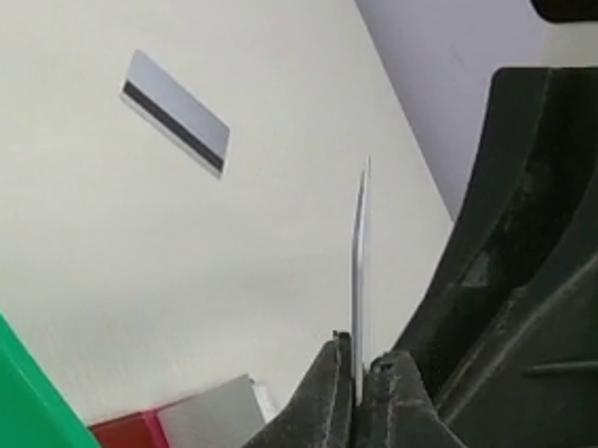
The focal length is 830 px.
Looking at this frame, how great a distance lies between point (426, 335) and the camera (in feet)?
0.674

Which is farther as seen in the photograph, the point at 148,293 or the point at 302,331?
the point at 302,331

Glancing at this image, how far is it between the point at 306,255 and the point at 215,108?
0.405 ft

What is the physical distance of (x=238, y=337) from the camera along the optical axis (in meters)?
0.510

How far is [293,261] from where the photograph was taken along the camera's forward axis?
0.594 meters

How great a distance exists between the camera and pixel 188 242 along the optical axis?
1.685ft

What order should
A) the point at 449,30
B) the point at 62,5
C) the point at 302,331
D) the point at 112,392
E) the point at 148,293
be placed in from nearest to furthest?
the point at 112,392 → the point at 148,293 → the point at 62,5 → the point at 302,331 → the point at 449,30

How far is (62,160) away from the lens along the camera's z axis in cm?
46.4

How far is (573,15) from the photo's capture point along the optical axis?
247 mm

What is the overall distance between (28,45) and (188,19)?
0.551 feet

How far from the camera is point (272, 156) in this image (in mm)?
638

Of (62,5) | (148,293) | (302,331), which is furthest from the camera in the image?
(302,331)

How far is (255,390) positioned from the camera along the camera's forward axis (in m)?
0.409

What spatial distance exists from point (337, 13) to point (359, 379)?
0.776 metres

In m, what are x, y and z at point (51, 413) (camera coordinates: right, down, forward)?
(-0.083, 0.065, 0.289)

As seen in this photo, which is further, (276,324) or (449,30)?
(449,30)

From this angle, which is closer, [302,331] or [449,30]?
[302,331]

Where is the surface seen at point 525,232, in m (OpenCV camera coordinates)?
(0.063, 0.002, 0.222)

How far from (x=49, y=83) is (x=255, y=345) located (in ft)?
0.633

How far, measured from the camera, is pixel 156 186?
516 millimetres

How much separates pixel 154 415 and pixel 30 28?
0.760 feet

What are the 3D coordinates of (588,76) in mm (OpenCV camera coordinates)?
(81, -41, 225)

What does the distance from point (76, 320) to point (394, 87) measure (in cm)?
57.9
